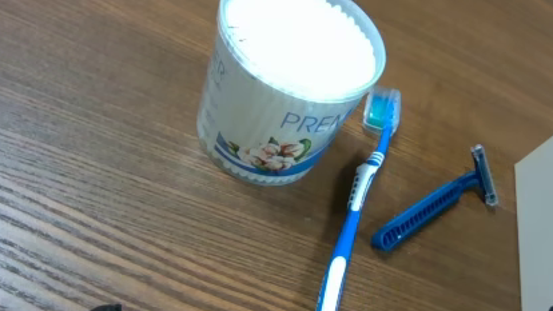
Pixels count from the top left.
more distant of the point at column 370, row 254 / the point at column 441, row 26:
the point at column 441, row 26
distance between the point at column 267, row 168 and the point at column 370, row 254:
7.5 cm
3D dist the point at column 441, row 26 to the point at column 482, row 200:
19.8 cm
